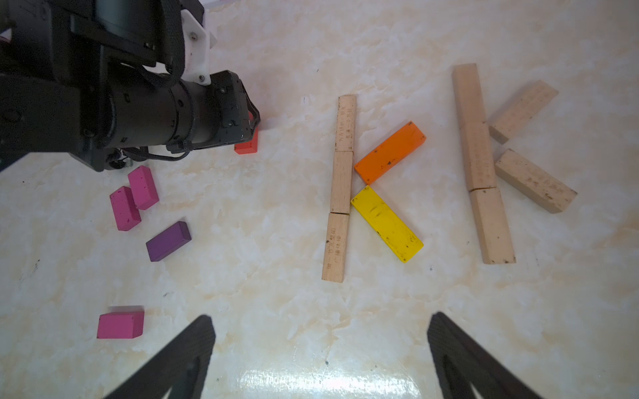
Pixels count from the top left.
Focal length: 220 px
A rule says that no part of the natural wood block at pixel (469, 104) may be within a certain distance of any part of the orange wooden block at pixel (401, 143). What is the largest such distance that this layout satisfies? 4 centimetres
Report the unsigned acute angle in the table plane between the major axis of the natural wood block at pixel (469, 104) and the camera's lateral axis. 89°
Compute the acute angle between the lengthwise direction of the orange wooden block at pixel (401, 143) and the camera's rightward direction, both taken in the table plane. 34°
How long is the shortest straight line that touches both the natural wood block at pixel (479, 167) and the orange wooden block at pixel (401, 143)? 4 centimetres
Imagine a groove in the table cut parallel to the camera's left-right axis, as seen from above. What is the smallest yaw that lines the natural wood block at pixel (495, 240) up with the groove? 86°
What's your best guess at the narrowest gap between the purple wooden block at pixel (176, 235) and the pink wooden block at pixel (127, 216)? 4 centimetres
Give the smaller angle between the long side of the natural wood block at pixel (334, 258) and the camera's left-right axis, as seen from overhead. 83°
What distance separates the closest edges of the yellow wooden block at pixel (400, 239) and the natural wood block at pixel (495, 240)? 6 centimetres
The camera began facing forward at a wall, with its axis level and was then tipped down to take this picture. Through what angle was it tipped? 73°
